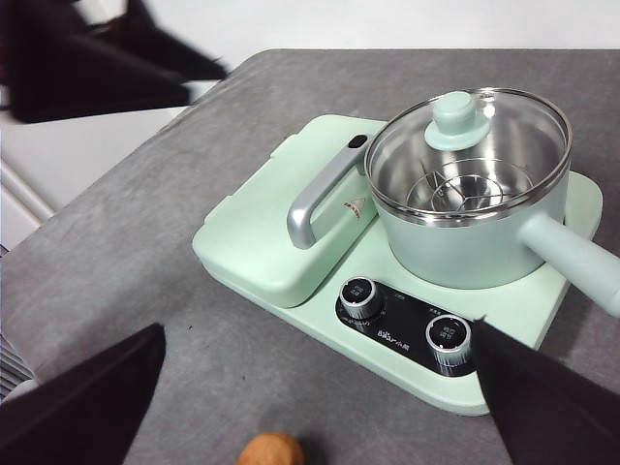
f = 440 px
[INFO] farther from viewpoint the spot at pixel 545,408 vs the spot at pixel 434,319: The spot at pixel 434,319
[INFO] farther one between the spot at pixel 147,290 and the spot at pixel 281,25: The spot at pixel 281,25
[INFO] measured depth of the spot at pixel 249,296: 46.3 centimetres
